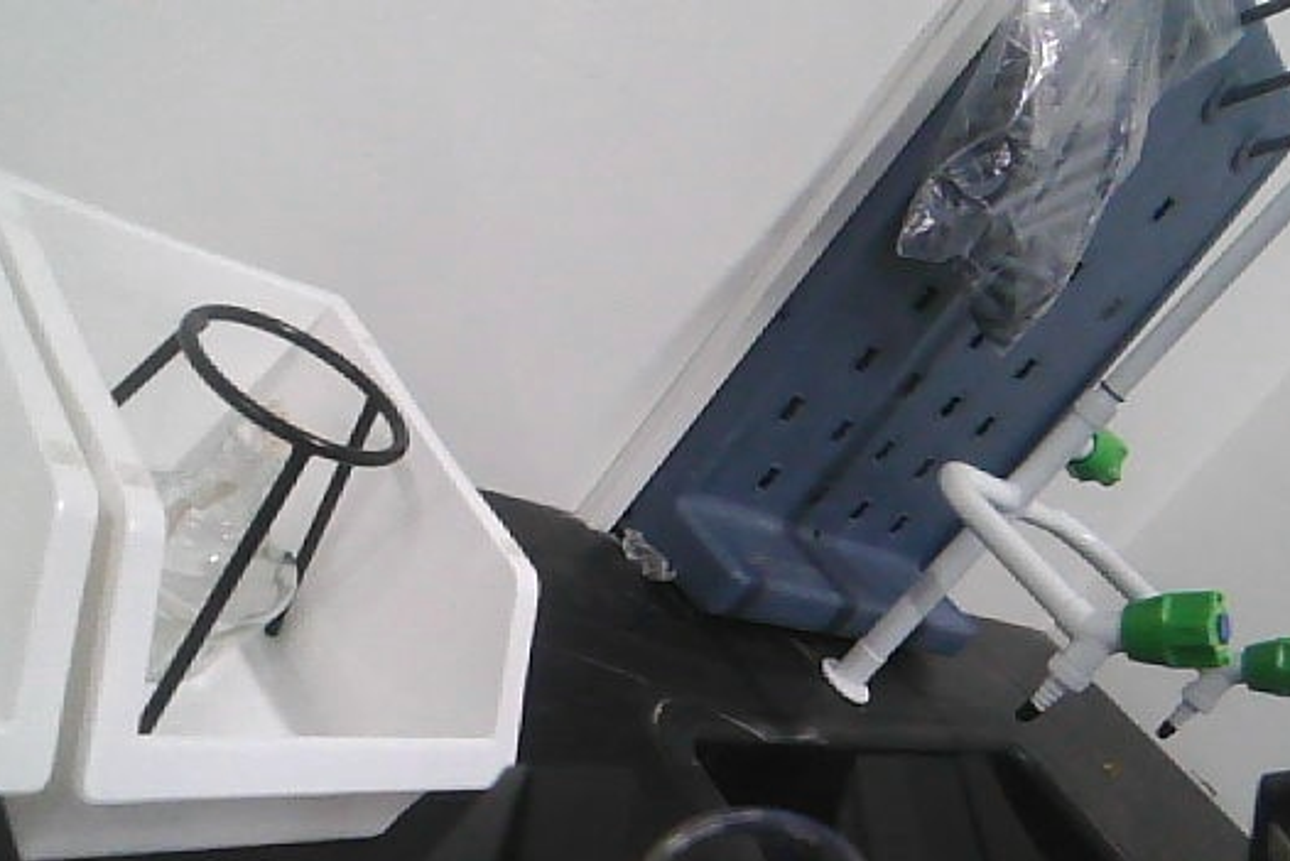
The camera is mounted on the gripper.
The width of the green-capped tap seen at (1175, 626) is five centimetres.
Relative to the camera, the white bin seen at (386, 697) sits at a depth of forty-six centimetres.
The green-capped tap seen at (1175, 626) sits sixty-three centimetres from the camera.
